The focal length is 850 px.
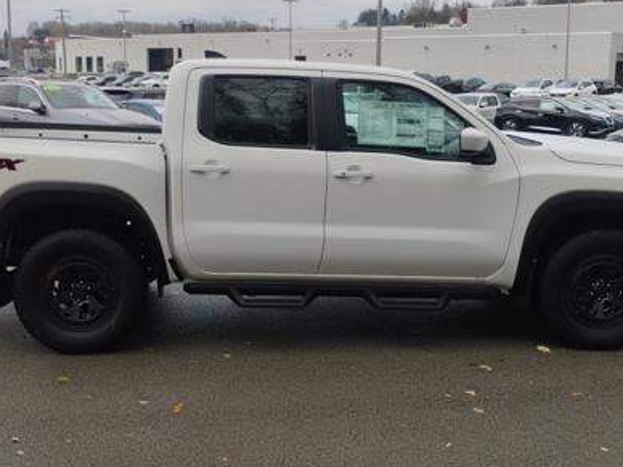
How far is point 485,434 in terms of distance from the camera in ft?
14.8

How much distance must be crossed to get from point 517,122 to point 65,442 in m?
24.4

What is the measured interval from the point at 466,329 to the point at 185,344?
82.1 inches

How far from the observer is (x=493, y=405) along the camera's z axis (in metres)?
4.90

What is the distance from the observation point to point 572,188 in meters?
5.62

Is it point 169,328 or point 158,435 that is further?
point 169,328

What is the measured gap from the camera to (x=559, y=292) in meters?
5.79

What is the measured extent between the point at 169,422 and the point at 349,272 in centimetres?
162

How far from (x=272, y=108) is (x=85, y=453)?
2468 millimetres

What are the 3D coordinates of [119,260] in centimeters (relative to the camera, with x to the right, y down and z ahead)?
(-124, 18, 548)

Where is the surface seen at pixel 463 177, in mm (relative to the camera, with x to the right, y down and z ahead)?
(980, -364, 5526)

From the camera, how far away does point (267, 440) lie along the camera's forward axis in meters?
4.37

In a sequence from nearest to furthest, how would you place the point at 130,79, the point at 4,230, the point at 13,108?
the point at 4,230 < the point at 13,108 < the point at 130,79

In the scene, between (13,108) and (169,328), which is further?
(13,108)

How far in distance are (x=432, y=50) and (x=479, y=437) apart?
77618 millimetres

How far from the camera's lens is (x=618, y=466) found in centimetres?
417

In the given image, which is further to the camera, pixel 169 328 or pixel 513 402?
pixel 169 328

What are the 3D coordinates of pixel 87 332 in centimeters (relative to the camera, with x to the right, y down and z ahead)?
(-147, 65, 559)

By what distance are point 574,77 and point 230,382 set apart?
232 feet

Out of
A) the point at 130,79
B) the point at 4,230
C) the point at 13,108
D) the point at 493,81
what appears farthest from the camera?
the point at 493,81

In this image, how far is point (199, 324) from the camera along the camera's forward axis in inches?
252

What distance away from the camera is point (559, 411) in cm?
483

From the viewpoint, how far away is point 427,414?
15.5 ft
